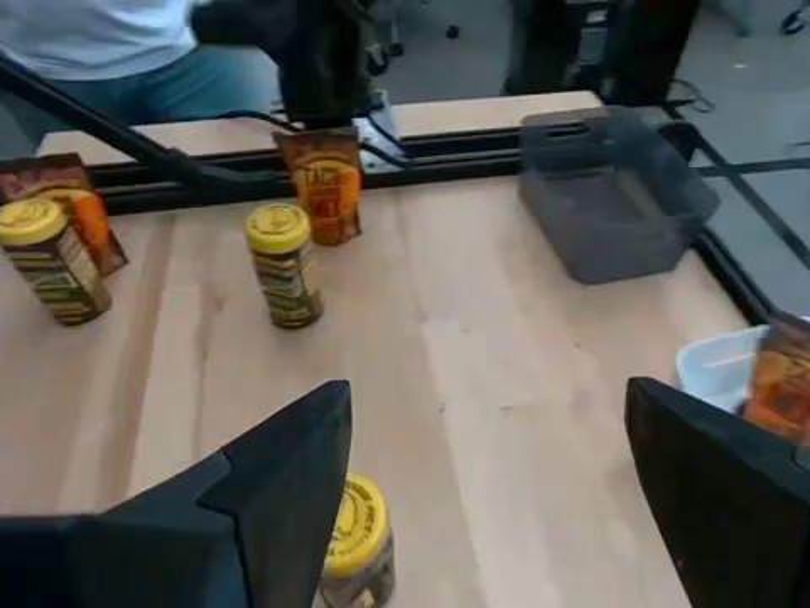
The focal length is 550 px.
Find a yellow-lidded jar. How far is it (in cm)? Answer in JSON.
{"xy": [29, 227], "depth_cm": 41.3}
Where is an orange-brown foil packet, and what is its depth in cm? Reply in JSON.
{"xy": [51, 176], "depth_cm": 46.4}
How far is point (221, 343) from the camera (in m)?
0.48
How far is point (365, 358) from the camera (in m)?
0.47
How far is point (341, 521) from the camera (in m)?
0.27
